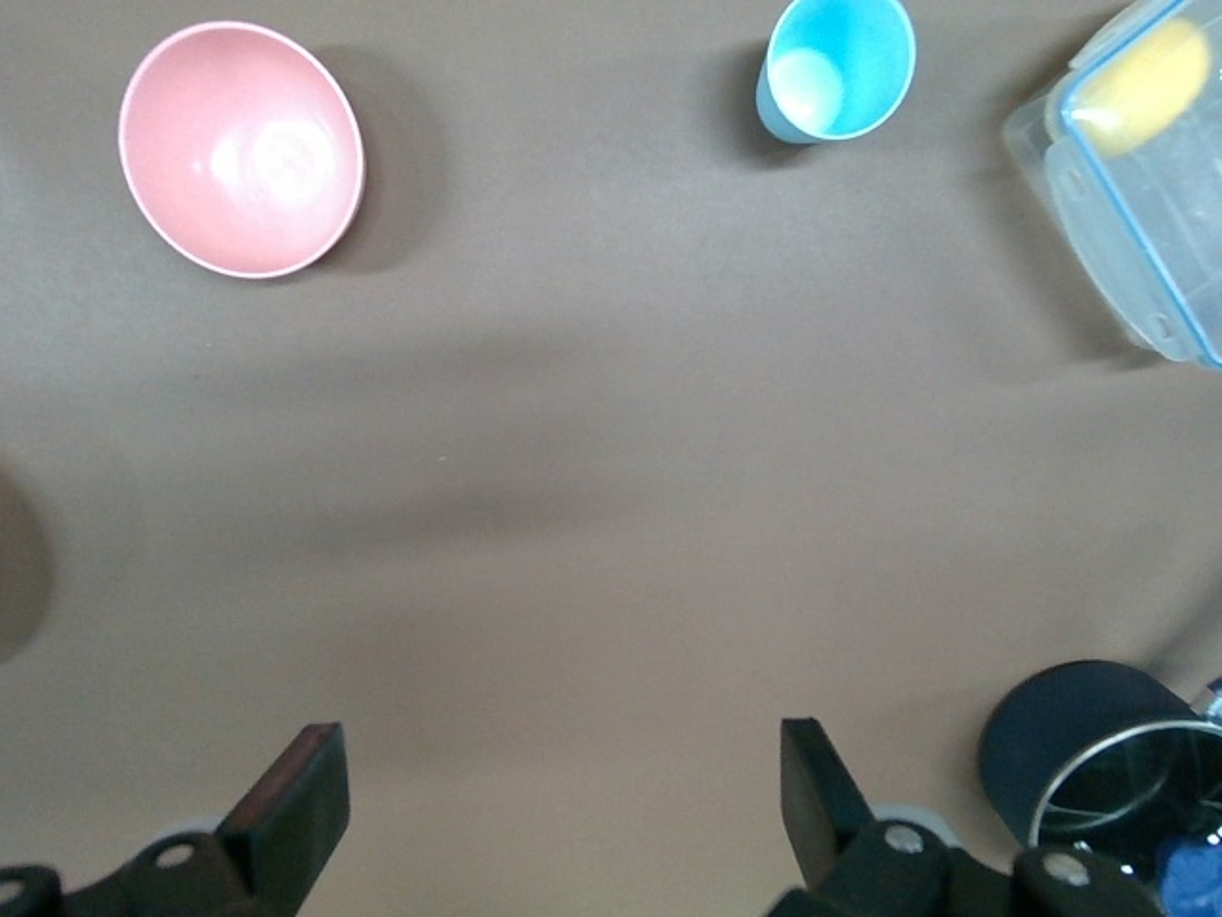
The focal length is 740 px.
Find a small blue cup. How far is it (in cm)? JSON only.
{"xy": [842, 56], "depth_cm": 44.2}
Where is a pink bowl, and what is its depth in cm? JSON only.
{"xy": [239, 134], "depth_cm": 45.1}
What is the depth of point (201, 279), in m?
0.485
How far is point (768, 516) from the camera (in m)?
0.527
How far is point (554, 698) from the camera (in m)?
0.560
